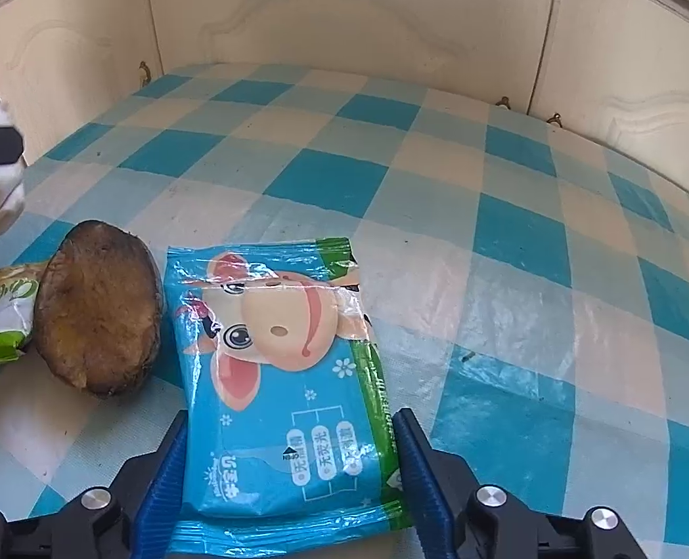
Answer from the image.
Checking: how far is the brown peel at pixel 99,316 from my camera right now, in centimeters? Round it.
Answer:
12 cm
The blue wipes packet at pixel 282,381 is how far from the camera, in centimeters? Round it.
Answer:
12 cm
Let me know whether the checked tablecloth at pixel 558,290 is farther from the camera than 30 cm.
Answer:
nope
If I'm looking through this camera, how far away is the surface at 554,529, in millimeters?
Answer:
68 mm
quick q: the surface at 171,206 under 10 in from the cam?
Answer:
yep
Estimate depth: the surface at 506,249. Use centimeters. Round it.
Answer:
19 cm
